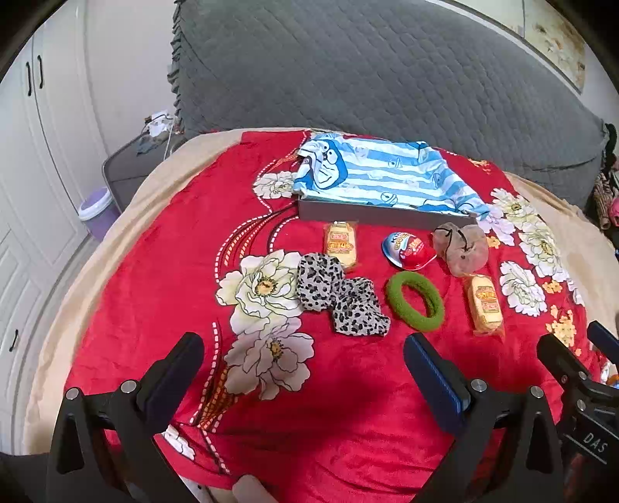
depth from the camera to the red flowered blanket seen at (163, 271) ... 282 millimeters
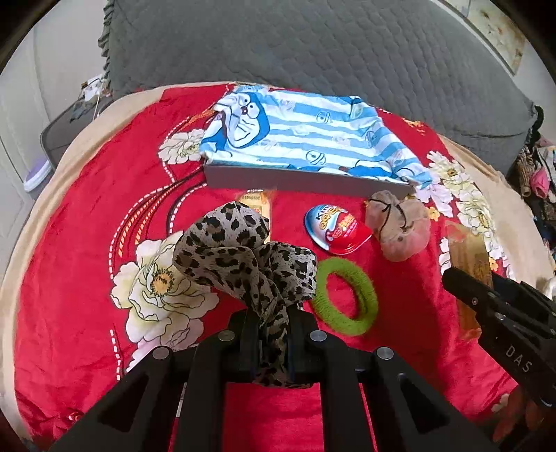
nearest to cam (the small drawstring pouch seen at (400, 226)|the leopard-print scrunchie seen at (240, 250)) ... the leopard-print scrunchie
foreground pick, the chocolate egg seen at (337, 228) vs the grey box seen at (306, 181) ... the chocolate egg
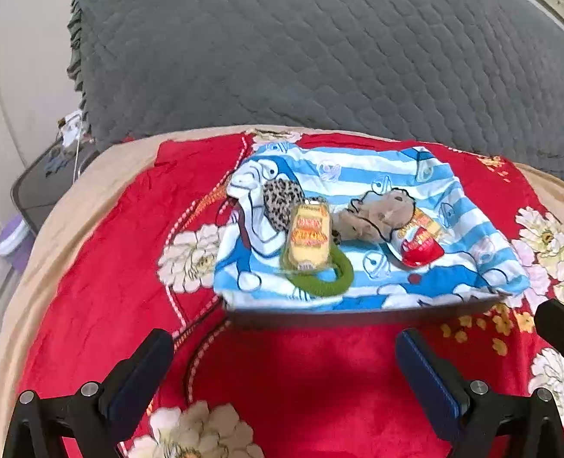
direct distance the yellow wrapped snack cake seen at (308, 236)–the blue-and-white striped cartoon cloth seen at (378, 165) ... 200 millimeters
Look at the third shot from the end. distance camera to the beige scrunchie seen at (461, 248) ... 286 millimeters
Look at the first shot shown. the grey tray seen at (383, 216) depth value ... 340 millimeters
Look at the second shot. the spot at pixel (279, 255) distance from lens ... 110 millimeters
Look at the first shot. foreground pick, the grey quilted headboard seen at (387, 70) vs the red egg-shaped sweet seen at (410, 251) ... the red egg-shaped sweet
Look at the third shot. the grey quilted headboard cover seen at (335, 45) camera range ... 487 millimeters
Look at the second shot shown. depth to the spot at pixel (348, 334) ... 174 millimeters
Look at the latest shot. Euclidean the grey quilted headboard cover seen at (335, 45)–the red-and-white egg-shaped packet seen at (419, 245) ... 484 millimeters
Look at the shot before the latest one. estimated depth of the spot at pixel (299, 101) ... 390 millimeters
